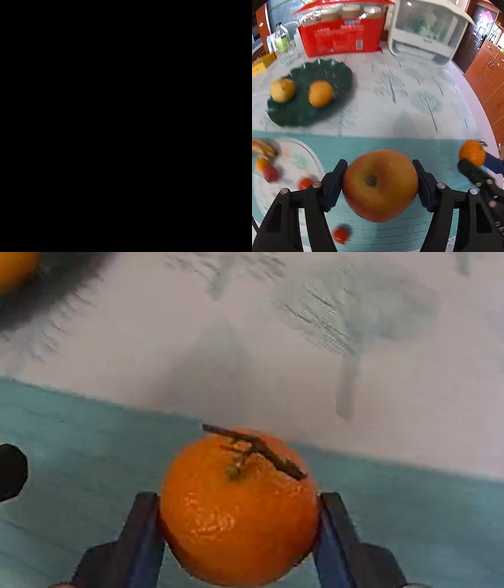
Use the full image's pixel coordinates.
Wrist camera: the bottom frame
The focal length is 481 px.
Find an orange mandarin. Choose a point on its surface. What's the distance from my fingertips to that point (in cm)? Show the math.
Where the fingertips would meet: at (241, 511), depth ≈ 12.9 cm
Orange mandarin: at (241, 505), depth ≈ 10.1 cm
Forward = object depth - fingertip depth = 10.1 - 12.9 = -2.8 cm
Right of the fingertips ≈ 0.0 cm
Down from the fingertips ≈ -0.9 cm
Straight-line distance = √(forward² + right² + down²) = √((-2.8)² + 0.0² + (-0.9)²) = 2.9 cm
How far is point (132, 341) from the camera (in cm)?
29.2
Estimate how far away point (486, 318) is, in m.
0.265
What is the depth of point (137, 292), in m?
0.318
